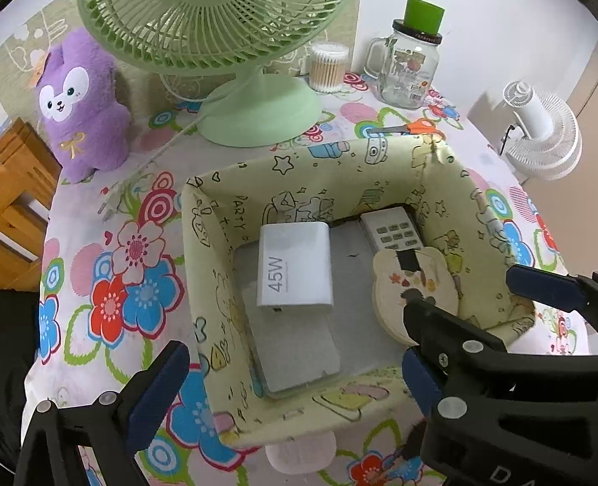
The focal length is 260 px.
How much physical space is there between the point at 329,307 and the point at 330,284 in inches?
0.53

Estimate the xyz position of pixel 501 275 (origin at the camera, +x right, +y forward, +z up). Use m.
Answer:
(0.137, 0.137, -0.018)

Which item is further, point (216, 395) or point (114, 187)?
point (114, 187)

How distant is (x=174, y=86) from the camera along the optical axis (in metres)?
0.328

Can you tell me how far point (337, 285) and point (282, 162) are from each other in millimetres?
111

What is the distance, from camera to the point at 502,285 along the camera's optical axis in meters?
0.136

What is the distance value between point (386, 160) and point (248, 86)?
0.212 meters

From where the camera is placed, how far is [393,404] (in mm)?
93

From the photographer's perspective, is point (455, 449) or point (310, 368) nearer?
point (455, 449)

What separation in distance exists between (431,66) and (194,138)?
0.348m

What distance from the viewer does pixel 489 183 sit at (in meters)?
0.290

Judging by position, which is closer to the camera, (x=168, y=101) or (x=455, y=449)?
(x=455, y=449)

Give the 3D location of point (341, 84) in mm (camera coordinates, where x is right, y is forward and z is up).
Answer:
(68, 361, 255)

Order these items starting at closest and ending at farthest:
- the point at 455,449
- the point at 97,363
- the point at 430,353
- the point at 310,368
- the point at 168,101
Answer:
the point at 455,449
the point at 430,353
the point at 310,368
the point at 97,363
the point at 168,101

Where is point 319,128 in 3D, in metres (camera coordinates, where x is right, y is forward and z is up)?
(0.027, 0.316, 0.148)

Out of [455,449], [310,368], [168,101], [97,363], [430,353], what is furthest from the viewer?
[168,101]

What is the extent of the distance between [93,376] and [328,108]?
17.13 inches

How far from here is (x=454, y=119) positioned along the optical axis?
0.357 meters

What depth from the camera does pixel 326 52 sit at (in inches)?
11.96

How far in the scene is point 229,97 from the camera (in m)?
0.295

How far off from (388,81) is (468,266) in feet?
0.986

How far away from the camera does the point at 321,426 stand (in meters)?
0.089

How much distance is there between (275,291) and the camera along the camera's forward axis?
0.150 metres
